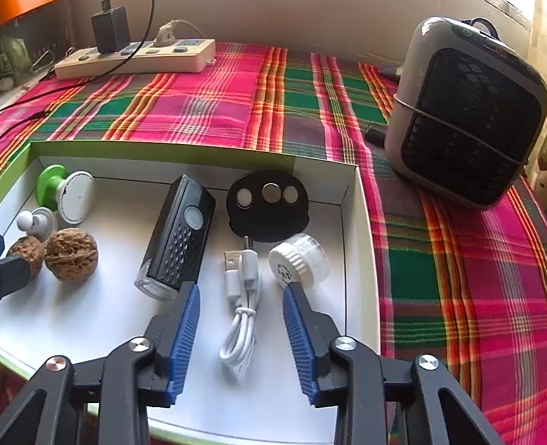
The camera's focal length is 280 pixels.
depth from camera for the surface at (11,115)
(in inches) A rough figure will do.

About 9 inches.

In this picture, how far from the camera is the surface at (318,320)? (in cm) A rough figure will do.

9 centimeters from the camera.

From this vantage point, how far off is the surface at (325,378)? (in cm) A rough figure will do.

Looks like 7 centimeters.

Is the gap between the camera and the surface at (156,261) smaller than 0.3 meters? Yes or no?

Yes

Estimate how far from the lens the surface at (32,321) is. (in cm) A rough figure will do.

11 centimeters from the camera.

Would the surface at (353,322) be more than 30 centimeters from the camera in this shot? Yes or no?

No

